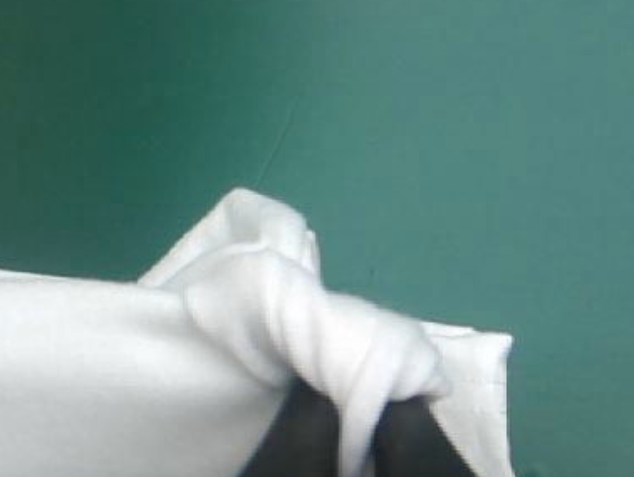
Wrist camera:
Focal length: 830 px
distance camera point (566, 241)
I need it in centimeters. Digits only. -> 22.8
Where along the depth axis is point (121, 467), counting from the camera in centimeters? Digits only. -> 16.4
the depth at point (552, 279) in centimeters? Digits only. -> 22.6
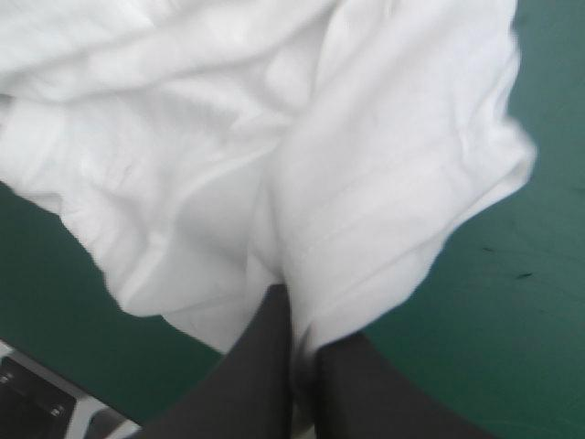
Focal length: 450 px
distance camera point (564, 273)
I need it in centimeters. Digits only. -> 18.9
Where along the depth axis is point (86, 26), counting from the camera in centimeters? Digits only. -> 19.5
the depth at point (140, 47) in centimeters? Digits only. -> 19.1
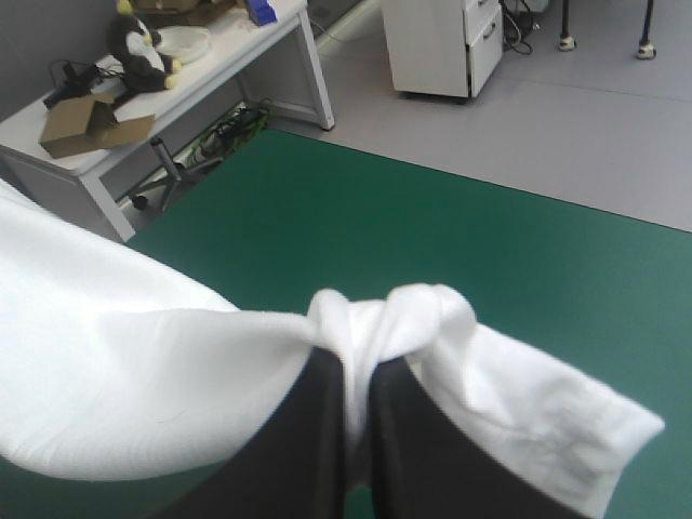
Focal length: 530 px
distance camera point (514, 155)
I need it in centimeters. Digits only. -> 221.3
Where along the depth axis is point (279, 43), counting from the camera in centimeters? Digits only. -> 240.9
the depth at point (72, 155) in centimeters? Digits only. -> 164.0
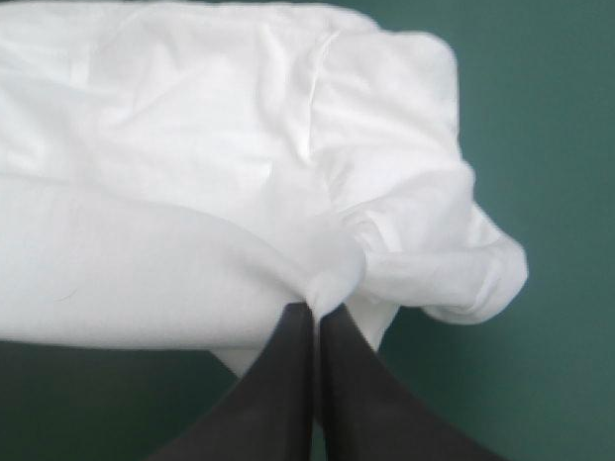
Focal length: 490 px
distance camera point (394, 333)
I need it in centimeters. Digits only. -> 26.2
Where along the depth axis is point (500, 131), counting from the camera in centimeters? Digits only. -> 26.5
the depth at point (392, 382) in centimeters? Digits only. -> 8.4
